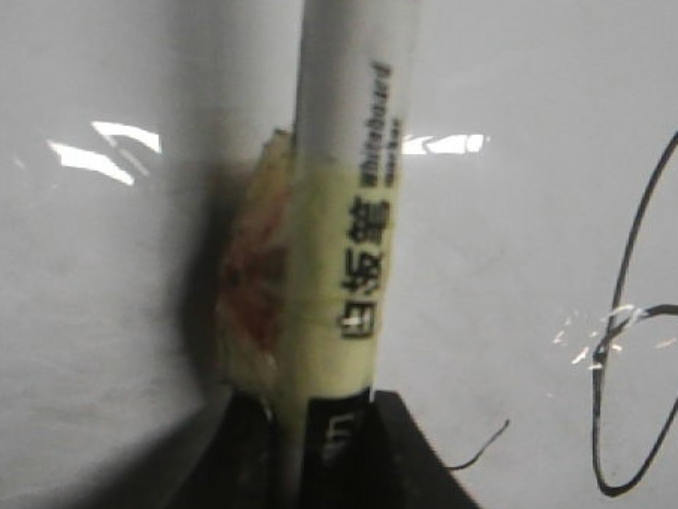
Operator: How much distance lies between the spot at [428, 84] and the white marker at pixel [355, 175], point to point?
Robot: roughly 6.0 cm
Operator: Give me the range from the camera to the white marker at pixel [355, 175].
Robot: roughly 8.5 cm
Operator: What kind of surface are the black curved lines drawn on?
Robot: a shiny white surface
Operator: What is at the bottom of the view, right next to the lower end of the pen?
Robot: black gripper fingers
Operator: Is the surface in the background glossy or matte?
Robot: glossy
